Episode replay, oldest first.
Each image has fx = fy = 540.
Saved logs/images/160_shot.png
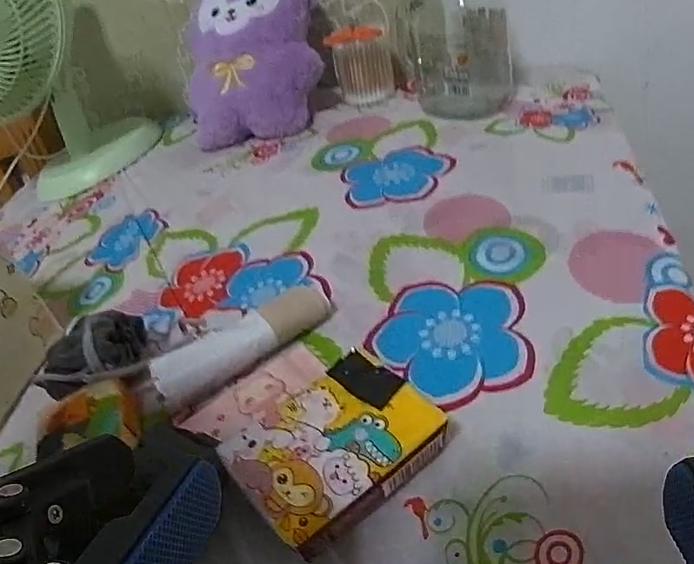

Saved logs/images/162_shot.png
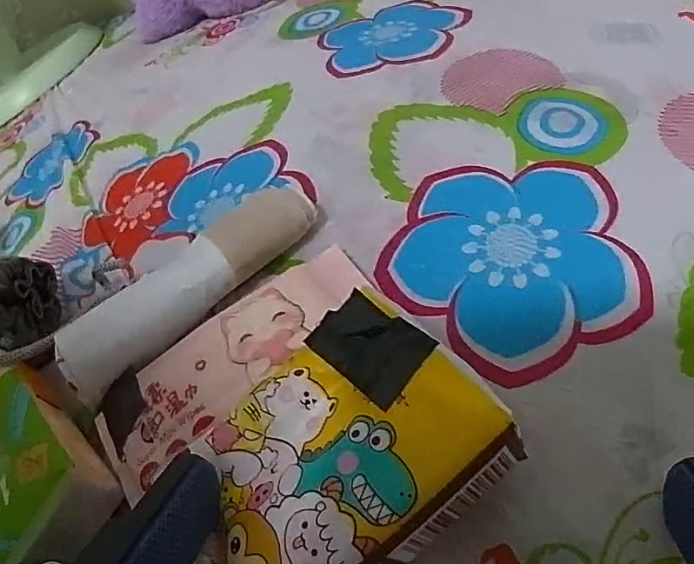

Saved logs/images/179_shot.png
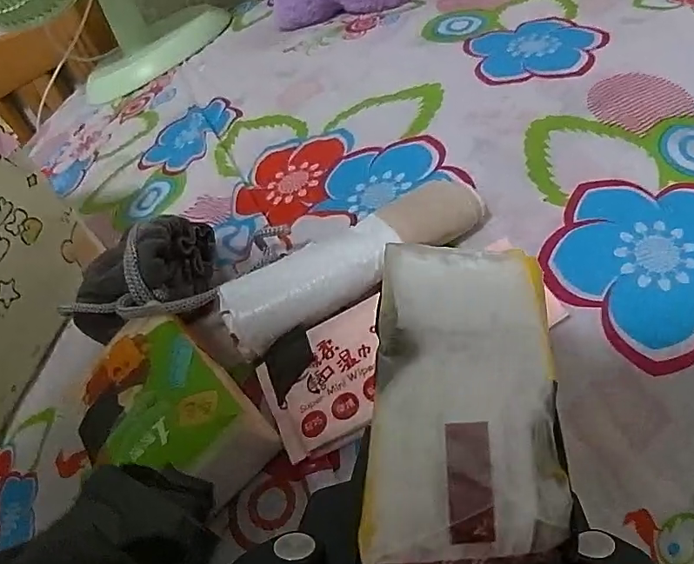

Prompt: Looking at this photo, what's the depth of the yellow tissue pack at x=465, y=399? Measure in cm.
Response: About 7.9 cm

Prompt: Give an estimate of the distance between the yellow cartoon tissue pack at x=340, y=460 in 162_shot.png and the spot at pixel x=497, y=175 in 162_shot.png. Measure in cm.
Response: About 11.5 cm

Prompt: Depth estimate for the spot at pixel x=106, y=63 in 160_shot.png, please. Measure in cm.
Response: About 63.1 cm

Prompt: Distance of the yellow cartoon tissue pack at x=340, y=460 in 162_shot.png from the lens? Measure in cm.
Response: About 10.0 cm

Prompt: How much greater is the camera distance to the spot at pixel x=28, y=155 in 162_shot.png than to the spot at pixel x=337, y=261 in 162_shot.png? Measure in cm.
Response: About 16.4 cm

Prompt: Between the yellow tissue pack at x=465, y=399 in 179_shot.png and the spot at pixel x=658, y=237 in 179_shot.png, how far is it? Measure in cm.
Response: About 12.4 cm

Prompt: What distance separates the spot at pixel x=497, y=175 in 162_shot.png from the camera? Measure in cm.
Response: About 17.5 cm

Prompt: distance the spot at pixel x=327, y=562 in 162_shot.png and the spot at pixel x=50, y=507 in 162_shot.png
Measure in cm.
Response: About 8.0 cm

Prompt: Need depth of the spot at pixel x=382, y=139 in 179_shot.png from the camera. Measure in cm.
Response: About 25.1 cm

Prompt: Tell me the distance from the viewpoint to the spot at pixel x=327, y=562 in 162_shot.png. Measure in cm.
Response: About 9.1 cm

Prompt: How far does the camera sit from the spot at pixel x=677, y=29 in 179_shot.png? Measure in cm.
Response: About 24.9 cm

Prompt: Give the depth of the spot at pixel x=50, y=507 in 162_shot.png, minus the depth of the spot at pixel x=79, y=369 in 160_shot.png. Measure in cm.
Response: -13.7 cm

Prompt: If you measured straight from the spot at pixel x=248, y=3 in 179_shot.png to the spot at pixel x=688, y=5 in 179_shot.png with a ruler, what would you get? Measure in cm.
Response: About 44.1 cm

